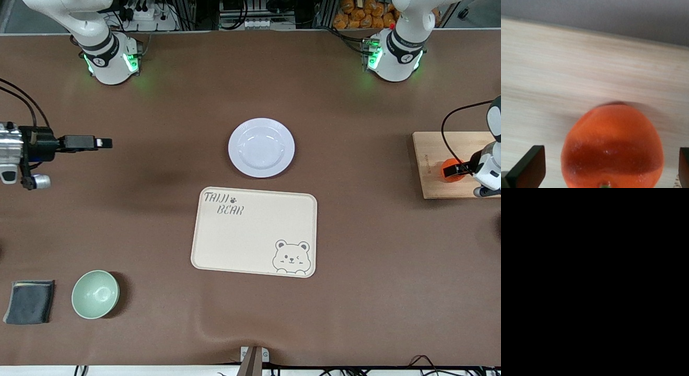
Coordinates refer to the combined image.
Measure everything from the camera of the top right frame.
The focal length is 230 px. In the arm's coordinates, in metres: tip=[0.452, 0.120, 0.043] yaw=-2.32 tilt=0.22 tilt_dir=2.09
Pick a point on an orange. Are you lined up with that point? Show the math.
Orange: at (612, 156)
Spot straight below the gripper: (612, 159)
Gap right in the picture: about 0.003 m
Gap up in the picture: about 0.015 m
Picture right, in the arm's axes = (cos(yaw), sin(yaw)) = (cos(-2.32), sin(-2.32)) = (-0.681, -0.732)
Picture up, in the arm's axes = (-sin(yaw), cos(yaw)) = (0.732, -0.681)
Move = gap right * picture right + gap up * picture up = 0.003 * (-0.681, -0.732) + 0.015 * (0.732, -0.681) = (0.009, -0.012) m
New position = tip + move = (0.452, 0.120) + (0.009, -0.012) = (0.461, 0.108) m
Length of the move = sqrt(0.009^2 + (-0.012)^2) = 0.015 m
Lined up (within 0.02 m)? 0.015 < 0.02, so yes
